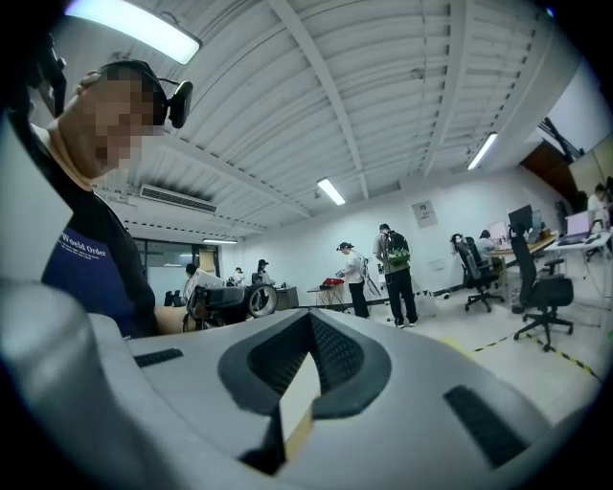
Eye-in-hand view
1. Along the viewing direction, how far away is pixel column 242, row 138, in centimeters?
163.2 cm
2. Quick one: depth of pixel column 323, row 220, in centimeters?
430.4 cm
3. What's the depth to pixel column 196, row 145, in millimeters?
1499 mm
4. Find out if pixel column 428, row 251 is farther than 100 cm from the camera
yes
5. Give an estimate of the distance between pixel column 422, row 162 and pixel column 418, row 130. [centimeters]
114.7 cm
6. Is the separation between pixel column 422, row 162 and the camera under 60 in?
no
